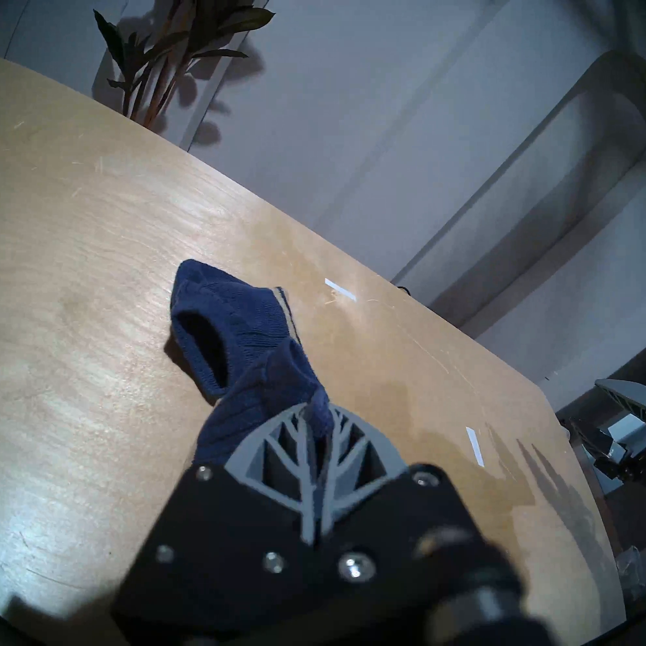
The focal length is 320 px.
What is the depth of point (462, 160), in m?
1.42
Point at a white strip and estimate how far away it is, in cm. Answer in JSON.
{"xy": [471, 434], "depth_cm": 32.4}
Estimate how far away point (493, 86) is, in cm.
120.2
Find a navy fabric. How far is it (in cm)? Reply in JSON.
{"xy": [228, 321], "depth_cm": 17.7}
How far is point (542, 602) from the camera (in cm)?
21.1
